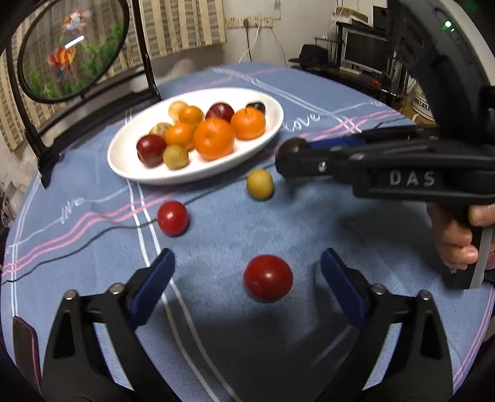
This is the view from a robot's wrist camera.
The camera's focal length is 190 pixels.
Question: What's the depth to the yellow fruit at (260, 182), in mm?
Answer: 167 millimetres.

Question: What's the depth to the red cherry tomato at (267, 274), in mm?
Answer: 108 millimetres.

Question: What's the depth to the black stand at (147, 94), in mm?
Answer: 356 millimetres.

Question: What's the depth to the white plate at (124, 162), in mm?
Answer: 211 millimetres.

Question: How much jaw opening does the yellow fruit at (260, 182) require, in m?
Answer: 0.024 metres.

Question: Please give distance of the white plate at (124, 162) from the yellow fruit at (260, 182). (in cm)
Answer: 18.2 centimetres.

